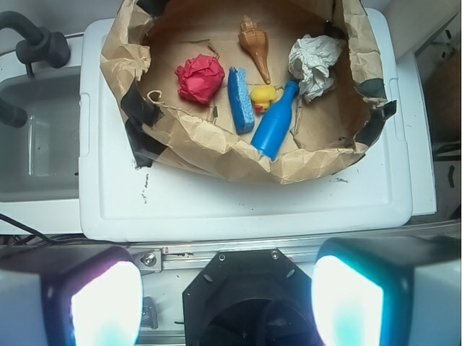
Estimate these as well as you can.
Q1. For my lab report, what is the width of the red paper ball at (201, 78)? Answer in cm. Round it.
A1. That'd be about 5 cm.

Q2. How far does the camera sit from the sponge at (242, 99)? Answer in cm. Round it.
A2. Looks like 27 cm.

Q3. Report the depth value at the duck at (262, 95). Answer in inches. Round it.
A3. About 11 in.

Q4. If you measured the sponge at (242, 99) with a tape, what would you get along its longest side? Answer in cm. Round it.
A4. I'd put the sponge at (242, 99) at 8 cm.

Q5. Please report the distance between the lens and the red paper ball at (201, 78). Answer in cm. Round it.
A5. The red paper ball at (201, 78) sits about 25 cm away.

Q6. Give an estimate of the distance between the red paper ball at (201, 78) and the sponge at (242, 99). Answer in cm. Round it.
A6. It comes to 5 cm.

